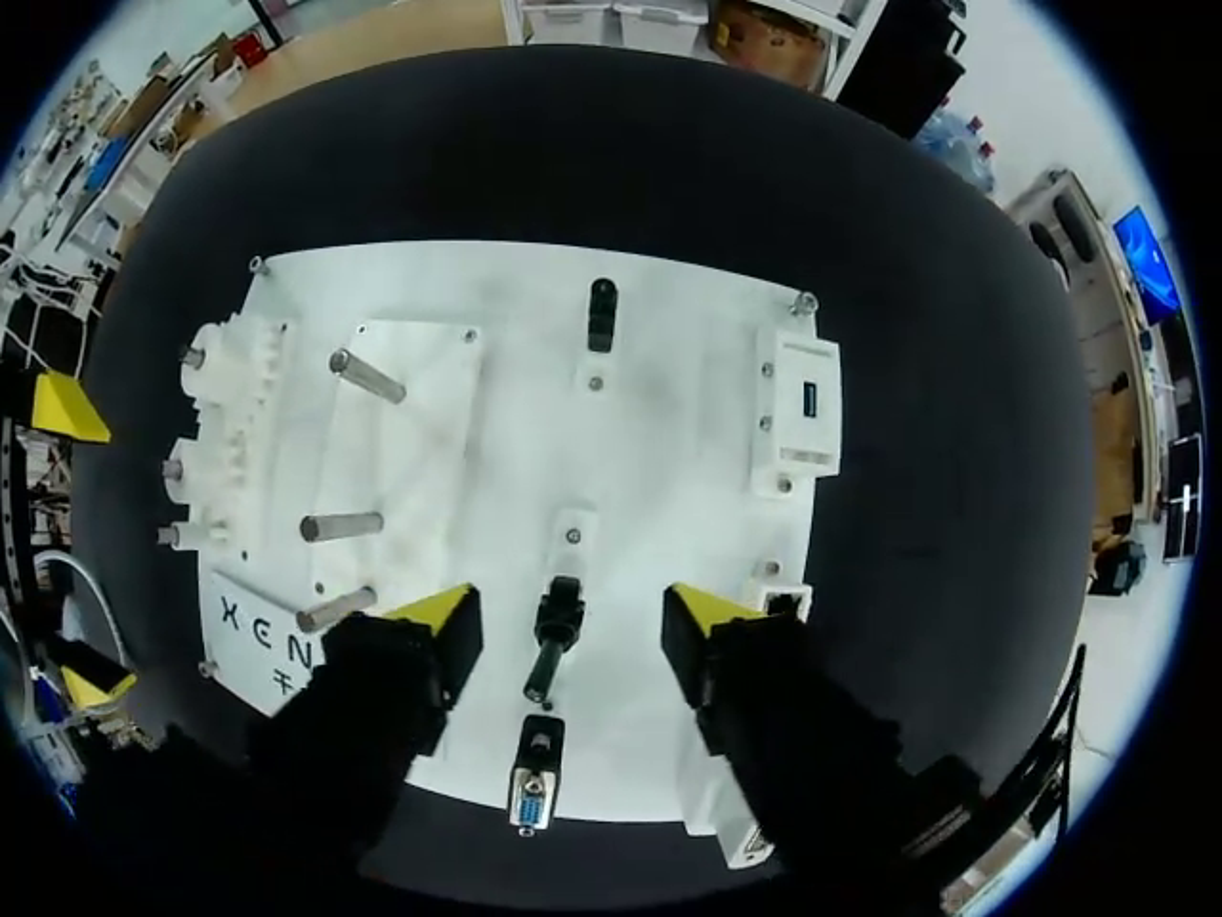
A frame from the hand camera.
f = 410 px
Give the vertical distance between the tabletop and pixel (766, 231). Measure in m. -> 0.000 metres
